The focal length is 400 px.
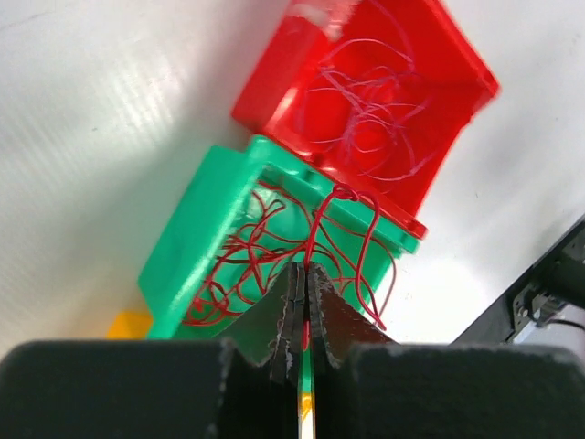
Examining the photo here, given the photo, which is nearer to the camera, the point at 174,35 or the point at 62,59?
the point at 62,59

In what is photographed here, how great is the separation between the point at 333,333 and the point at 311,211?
0.208 m

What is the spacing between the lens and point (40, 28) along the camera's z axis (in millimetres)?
198

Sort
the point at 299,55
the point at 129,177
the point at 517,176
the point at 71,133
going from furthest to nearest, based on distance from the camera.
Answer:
the point at 517,176 → the point at 129,177 → the point at 71,133 → the point at 299,55

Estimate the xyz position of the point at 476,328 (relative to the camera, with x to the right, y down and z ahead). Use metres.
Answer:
(0.237, 0.140, 0.495)

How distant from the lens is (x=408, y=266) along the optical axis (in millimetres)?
389

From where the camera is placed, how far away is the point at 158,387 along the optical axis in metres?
0.032

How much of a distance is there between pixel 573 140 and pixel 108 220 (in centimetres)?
54.2

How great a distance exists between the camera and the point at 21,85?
20.1 centimetres

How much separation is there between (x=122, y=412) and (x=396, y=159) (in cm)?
30.2

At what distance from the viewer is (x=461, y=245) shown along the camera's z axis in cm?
42.6

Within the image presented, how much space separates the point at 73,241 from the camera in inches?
9.14

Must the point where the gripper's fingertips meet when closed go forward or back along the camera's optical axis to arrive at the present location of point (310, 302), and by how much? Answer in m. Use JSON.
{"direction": "back", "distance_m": 0.047}

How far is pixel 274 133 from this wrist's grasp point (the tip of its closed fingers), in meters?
0.074

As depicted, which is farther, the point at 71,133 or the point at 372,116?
the point at 372,116

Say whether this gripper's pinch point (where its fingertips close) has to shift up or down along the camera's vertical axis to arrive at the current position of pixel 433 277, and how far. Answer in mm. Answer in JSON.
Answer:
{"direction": "down", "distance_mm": 42}

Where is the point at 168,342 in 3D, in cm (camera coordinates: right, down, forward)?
(-1.1, 1.1, 3.5)

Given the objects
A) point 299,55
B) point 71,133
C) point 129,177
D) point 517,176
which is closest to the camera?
point 299,55

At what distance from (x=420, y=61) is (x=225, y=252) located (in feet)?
0.617

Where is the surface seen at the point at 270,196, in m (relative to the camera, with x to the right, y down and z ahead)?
(-0.015, -0.016, 0.277)

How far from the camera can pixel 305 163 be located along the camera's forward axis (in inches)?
8.01

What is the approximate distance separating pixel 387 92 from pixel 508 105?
0.602ft

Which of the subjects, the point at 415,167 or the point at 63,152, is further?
the point at 415,167

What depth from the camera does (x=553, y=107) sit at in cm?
44.3

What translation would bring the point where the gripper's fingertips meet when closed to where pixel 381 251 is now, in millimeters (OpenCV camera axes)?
(62, 5, 151)

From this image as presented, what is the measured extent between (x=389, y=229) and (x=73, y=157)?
18.7 centimetres

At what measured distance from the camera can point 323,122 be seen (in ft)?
0.935
